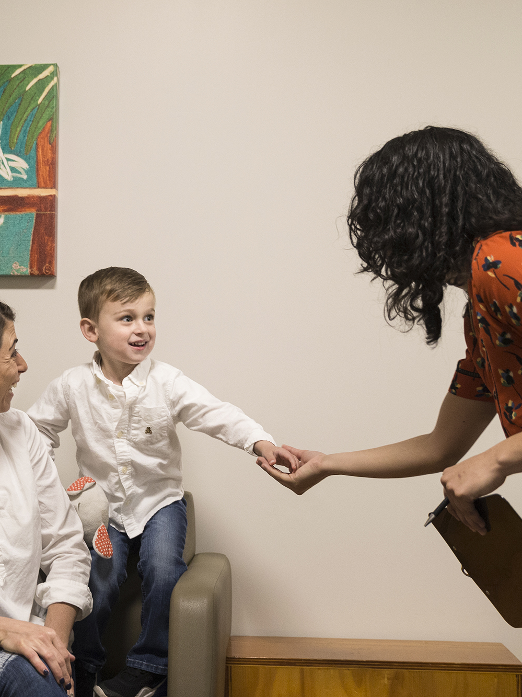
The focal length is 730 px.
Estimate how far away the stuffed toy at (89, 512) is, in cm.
213.5
